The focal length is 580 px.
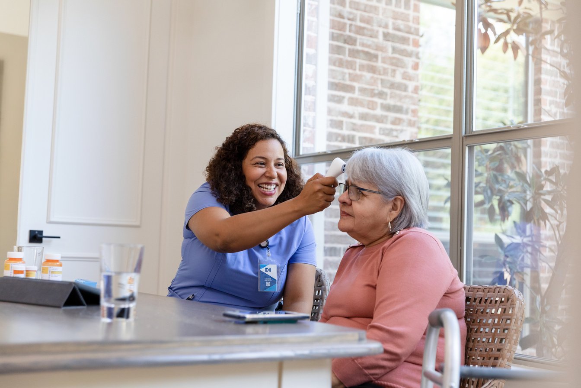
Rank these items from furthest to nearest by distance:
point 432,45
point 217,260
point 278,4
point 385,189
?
point 278,4 > point 432,45 > point 217,260 > point 385,189

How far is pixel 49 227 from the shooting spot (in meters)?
3.69

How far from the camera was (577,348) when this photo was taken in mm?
357

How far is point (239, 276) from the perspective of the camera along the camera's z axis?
6.92 feet

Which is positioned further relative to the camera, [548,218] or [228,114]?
[228,114]

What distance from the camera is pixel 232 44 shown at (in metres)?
3.79

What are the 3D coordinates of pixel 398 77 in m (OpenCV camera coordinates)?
(0.60, -0.64, 3.19)

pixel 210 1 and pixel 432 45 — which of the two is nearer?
pixel 432 45

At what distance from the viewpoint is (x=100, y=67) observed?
3932 mm

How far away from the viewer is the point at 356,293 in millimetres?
1676

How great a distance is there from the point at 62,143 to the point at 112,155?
0.34m

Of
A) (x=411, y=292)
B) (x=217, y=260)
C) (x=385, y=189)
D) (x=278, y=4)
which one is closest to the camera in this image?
(x=411, y=292)

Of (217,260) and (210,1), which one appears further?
(210,1)

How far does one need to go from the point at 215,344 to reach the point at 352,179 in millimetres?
1056

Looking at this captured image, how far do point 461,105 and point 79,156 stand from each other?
8.36ft

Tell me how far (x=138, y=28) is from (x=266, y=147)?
222 cm

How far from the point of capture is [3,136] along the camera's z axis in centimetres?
403

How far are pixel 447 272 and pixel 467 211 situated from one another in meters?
0.91

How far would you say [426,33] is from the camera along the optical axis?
2.93 meters

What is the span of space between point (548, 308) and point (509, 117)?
0.79 meters

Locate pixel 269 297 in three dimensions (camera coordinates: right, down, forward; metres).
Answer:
(-0.08, 0.39, 2.16)

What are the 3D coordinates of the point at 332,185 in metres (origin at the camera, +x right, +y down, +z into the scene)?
(0.14, -0.03, 1.85)

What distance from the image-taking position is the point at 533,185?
7.42 ft
